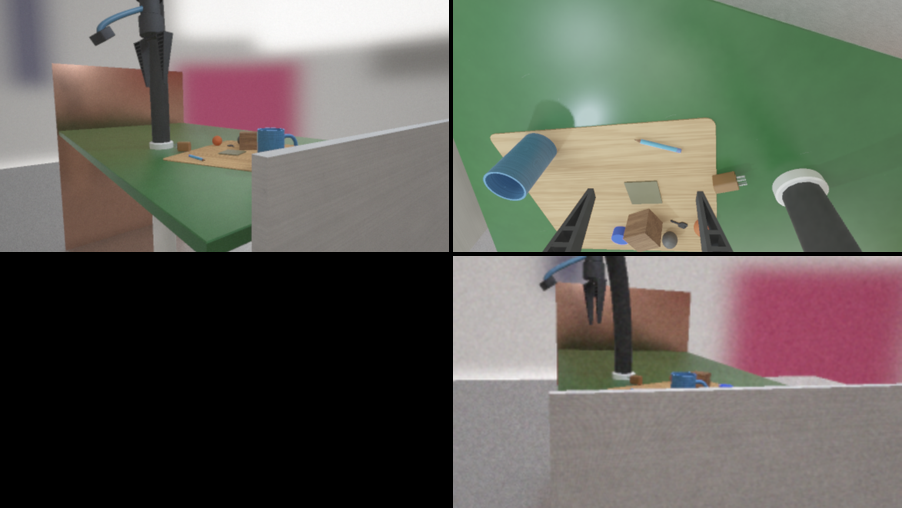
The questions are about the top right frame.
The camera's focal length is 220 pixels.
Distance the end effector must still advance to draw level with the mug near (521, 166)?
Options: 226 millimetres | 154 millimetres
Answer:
154 millimetres
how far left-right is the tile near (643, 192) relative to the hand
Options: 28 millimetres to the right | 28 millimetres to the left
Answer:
28 millimetres to the left
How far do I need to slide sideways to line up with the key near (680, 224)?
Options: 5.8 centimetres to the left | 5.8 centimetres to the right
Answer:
5.8 centimetres to the right
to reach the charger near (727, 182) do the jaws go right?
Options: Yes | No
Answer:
Yes
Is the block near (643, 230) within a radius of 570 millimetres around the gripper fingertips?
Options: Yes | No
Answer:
Yes
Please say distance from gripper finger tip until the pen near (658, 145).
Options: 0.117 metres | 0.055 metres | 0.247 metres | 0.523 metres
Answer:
0.247 metres
